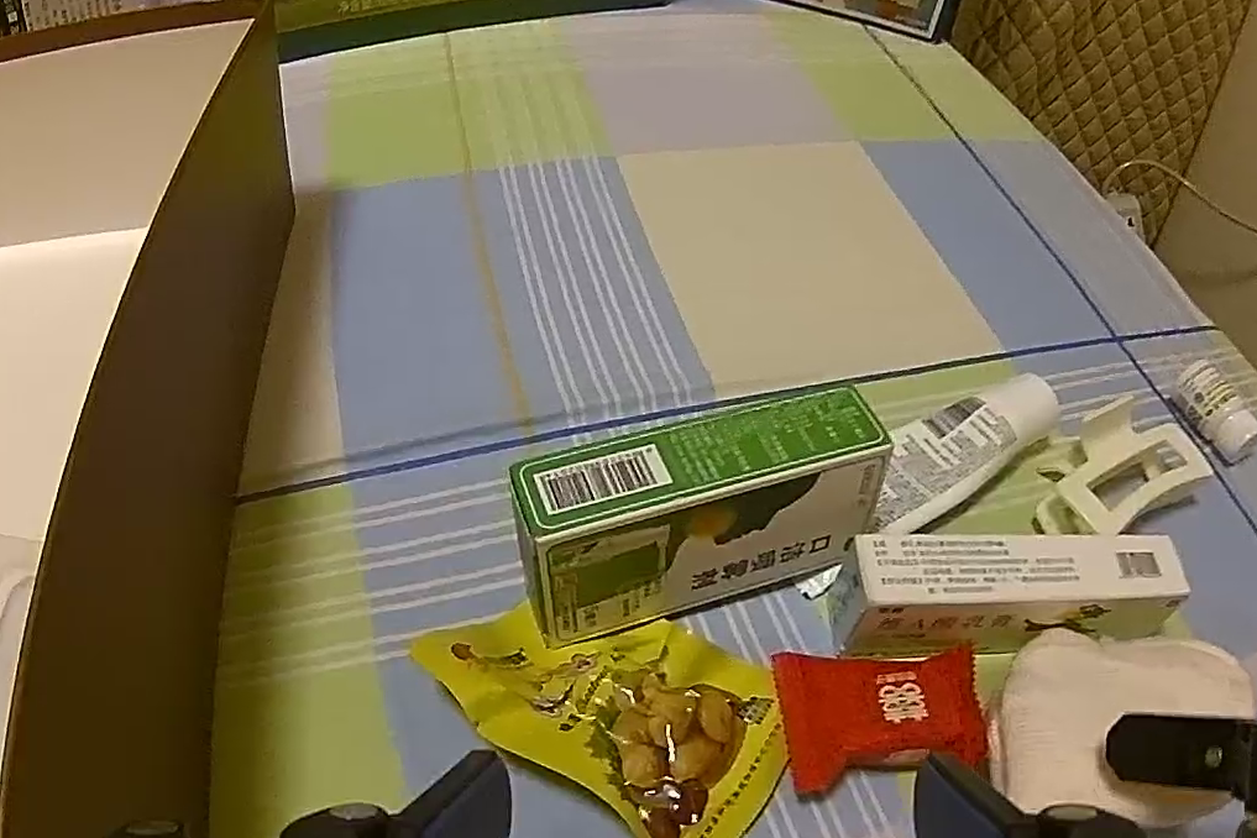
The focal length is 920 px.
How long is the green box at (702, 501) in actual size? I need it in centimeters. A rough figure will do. 11 cm
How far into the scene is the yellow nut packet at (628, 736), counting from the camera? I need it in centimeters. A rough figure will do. 25 cm
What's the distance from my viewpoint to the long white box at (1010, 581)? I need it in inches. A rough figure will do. 11 in
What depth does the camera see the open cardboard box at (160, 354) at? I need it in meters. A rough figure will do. 0.21 m
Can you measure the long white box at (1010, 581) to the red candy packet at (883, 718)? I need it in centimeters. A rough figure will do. 6 cm
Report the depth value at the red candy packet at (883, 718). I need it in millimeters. 259 mm
